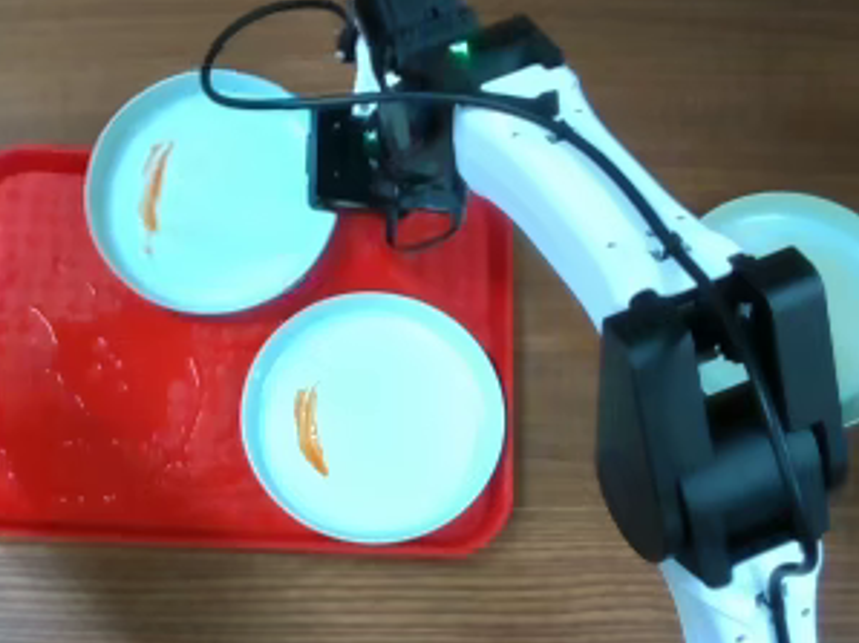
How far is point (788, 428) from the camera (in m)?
0.568
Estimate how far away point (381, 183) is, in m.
0.842
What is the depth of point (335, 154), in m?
0.854
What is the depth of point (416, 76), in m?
0.703
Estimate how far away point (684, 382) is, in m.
0.546
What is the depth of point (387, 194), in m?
0.855
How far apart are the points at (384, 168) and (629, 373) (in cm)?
32.3
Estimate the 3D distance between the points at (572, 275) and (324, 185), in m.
0.260
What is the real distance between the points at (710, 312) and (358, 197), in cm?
33.1
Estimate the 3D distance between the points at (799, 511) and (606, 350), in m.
0.118
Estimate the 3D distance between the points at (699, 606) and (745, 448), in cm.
8.2
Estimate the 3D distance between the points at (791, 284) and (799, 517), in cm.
10.9
